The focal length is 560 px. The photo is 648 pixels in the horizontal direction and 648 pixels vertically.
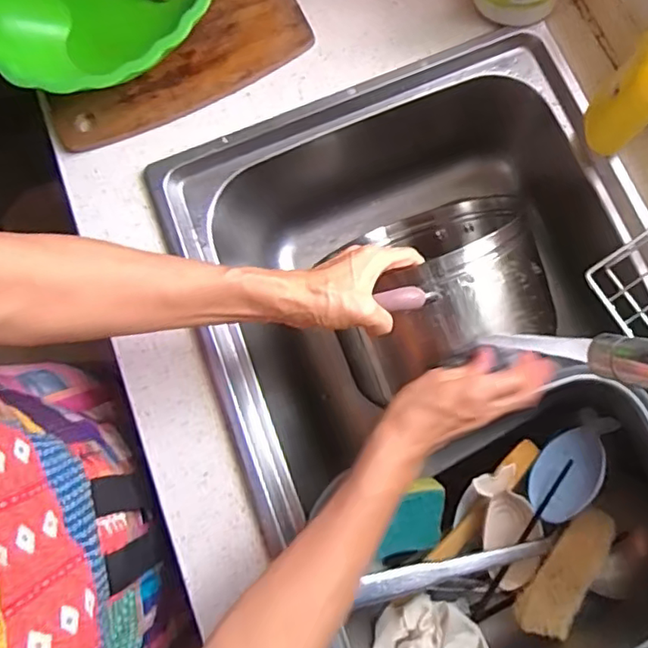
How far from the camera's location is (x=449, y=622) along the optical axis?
570 millimetres

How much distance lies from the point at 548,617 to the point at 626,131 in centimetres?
46.3

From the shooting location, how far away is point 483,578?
608mm

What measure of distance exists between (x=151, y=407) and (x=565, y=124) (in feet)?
1.64

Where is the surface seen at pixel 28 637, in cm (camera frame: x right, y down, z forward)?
(-12.9, 13.9, 31.8)

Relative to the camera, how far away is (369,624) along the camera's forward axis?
59.8 cm

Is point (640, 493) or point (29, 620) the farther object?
point (640, 493)

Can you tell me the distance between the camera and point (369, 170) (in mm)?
684

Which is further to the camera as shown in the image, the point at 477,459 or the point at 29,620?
the point at 477,459

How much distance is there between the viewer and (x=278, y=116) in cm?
58.1

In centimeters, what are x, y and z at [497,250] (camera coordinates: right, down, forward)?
(16.4, -6.9, 49.9)

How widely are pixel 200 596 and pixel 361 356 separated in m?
0.24

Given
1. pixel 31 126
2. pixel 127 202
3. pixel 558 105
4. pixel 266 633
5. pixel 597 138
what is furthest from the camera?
pixel 31 126

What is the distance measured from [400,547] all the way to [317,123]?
17.09 inches

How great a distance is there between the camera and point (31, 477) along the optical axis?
36.4 cm

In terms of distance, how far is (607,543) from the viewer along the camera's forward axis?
0.56 m

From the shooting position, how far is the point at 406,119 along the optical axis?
592 millimetres

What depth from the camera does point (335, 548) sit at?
0.44 m

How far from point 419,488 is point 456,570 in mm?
78

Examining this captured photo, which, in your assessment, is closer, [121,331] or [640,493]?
[121,331]

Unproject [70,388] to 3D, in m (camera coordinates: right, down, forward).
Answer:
(-0.254, 0.058, 0.670)

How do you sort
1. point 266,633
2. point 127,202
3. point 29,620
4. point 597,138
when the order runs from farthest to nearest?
1. point 127,202
2. point 597,138
3. point 266,633
4. point 29,620

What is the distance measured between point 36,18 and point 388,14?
0.37 meters
